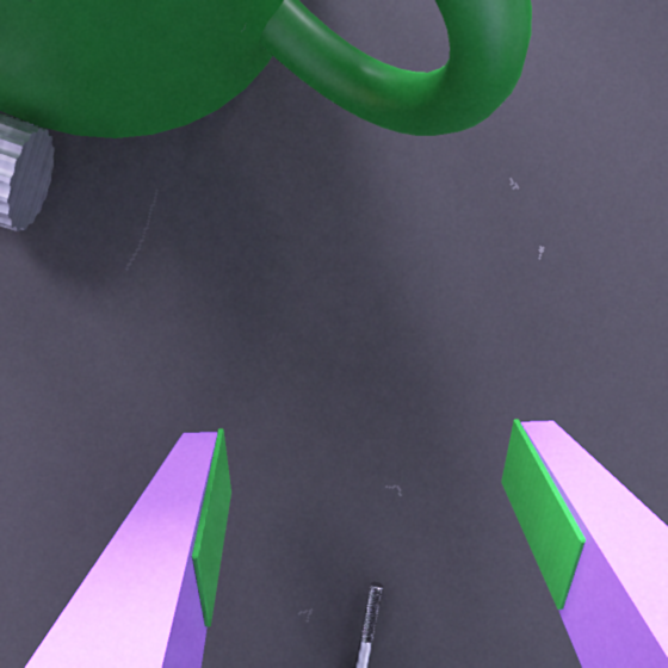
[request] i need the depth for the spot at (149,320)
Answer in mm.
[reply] 114 mm
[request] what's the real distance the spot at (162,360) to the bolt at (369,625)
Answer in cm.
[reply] 7.6 cm
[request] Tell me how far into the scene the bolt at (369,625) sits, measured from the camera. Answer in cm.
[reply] 12.4 cm
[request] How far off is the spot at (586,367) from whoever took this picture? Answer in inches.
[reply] 5.4 in
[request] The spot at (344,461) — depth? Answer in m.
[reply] 0.125 m
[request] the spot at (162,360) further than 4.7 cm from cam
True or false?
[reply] True
